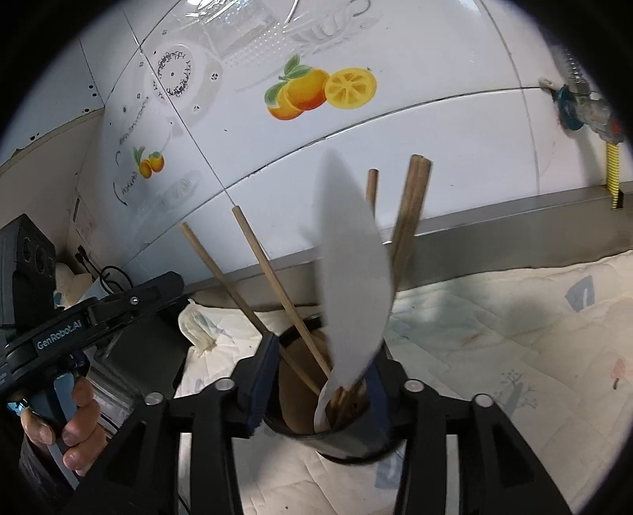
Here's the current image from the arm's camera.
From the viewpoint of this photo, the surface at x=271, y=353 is 10.3 centimeters away.
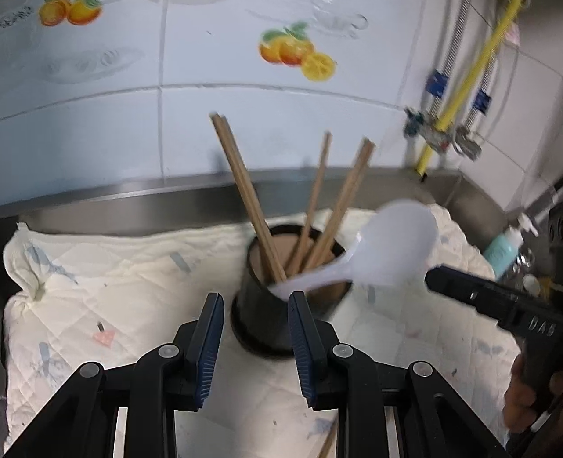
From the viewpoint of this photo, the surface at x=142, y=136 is 24.8 centimeters away.
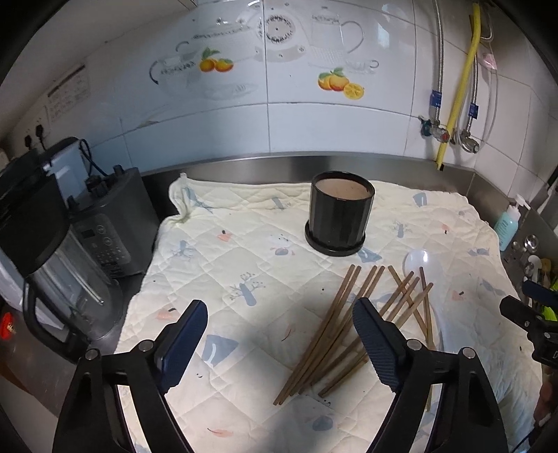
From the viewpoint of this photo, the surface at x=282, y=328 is 26.4 centimeters away.
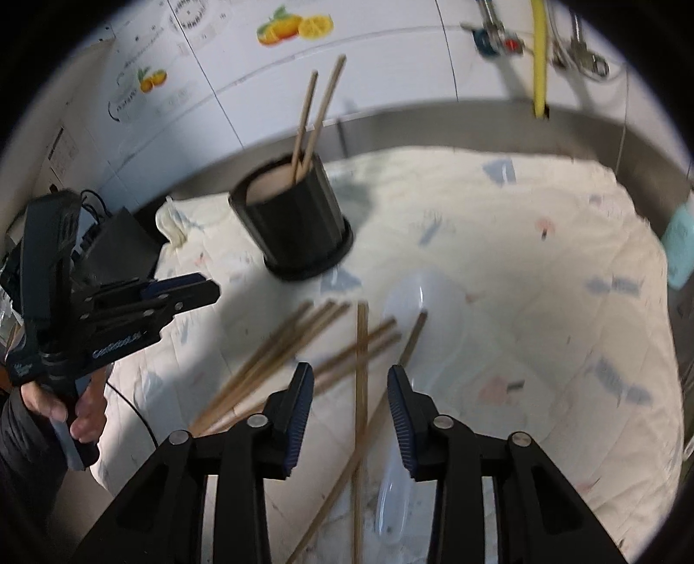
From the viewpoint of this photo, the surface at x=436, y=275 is 24.5 centimeters away.
